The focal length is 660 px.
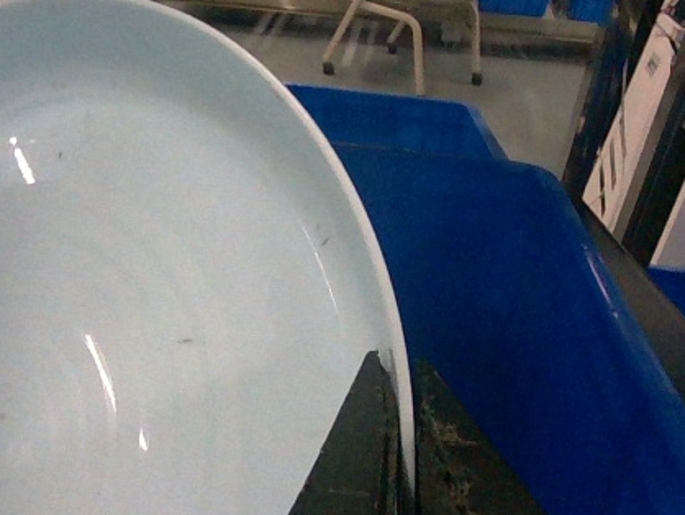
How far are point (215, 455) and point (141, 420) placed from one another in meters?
0.017

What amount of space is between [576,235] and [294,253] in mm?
325

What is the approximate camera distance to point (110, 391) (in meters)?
0.127

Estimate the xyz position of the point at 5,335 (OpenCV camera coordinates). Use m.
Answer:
(-0.071, 0.016, 0.137)

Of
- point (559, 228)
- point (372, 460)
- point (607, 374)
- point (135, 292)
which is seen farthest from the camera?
point (559, 228)

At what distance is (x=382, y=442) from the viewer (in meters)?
0.080

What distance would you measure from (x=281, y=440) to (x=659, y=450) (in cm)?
21.2

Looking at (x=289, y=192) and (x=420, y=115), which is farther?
(x=420, y=115)

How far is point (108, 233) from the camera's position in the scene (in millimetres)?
134

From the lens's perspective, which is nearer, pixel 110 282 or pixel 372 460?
pixel 372 460

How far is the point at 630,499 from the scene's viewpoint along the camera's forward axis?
0.290 metres

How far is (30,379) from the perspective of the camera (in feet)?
0.436

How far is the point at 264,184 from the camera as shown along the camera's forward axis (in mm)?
119

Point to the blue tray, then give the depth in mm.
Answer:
[503, 261], 544 mm

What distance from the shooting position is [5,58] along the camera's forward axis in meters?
0.136

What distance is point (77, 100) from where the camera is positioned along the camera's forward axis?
137 mm

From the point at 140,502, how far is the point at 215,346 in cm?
3.0

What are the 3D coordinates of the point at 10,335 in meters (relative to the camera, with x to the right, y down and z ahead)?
(-0.069, 0.016, 0.137)
